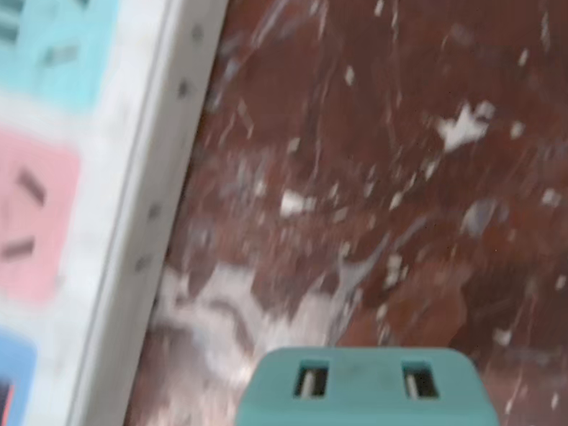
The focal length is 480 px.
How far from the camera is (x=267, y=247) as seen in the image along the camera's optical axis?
0.460 ft

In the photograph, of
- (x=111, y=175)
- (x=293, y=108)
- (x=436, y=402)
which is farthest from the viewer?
(x=293, y=108)

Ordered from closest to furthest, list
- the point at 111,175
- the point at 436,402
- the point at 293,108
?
the point at 436,402 → the point at 111,175 → the point at 293,108

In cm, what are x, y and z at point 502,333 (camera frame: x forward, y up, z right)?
(13.0, -3.1, 6.1)

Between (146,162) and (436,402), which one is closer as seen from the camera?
(436,402)

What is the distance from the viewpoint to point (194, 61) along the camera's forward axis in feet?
0.40

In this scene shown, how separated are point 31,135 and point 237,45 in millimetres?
53

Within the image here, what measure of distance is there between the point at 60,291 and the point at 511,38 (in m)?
0.12

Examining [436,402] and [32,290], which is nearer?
[436,402]

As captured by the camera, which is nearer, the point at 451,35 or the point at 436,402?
the point at 436,402

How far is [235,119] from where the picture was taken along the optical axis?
138 mm

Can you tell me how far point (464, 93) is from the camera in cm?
12.4

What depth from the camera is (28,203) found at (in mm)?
119

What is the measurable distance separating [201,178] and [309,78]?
0.131ft

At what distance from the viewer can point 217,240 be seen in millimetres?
143

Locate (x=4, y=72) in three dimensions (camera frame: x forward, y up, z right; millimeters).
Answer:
(116, 29, -60)

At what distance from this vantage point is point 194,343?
148 millimetres

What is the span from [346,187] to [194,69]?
0.159ft

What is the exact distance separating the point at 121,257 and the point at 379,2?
0.09 meters

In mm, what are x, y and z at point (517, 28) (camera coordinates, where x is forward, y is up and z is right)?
(119, 46, 62)

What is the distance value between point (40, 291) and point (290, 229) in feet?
0.20

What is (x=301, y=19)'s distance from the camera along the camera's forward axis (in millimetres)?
131

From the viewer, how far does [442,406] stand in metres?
0.07
